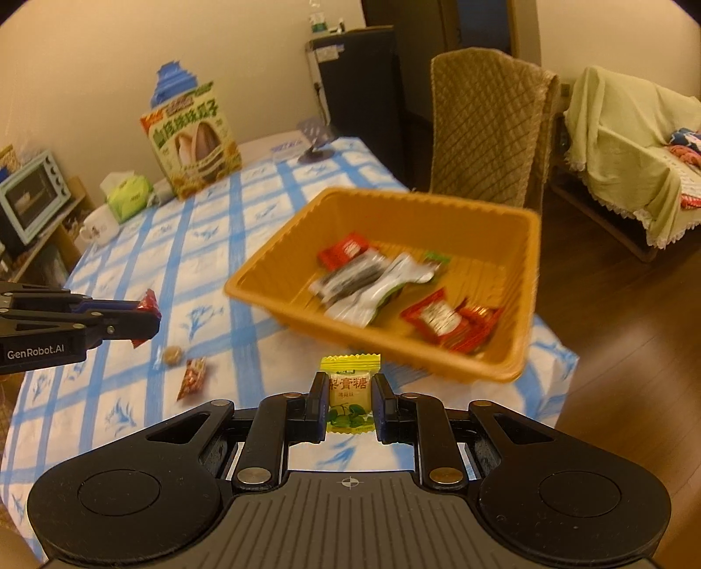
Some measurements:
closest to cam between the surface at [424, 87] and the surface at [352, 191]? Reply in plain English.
Measured from the camera, the closer of the surface at [424, 87] and the surface at [352, 191] is the surface at [352, 191].
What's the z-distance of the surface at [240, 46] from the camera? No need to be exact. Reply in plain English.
Measured from the camera, the surface at [240, 46] is 99 centimetres away.
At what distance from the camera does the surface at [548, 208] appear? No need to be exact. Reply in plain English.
The range from the camera to the surface at [548, 208] is 166 centimetres.
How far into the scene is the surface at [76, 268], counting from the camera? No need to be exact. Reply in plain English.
The surface at [76, 268] lies at roughly 63 centimetres from the camera.
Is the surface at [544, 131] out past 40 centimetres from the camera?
Yep
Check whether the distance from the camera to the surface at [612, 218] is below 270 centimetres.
Yep
